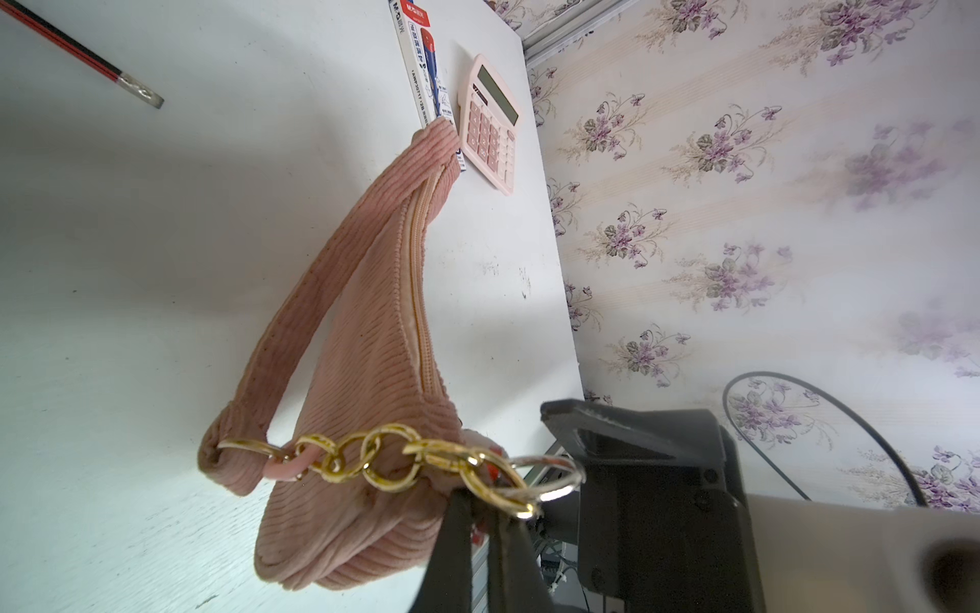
Question: If the robot shifts sideways to the camera's right, does it go away from or toward the pink corduroy bag at pixel x=342, y=535? Format: JSON
Answer: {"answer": "away from"}

Question: Is a small rightward camera yaw a good way to centre the red pencil at pixel x=114, y=71? Format: JSON
Answer: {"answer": "no"}

Question: Would pulling the red pencil at pixel x=114, y=71 to the left bring it closer to the centre of the photo? Format: JSON
Answer: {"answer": "no"}

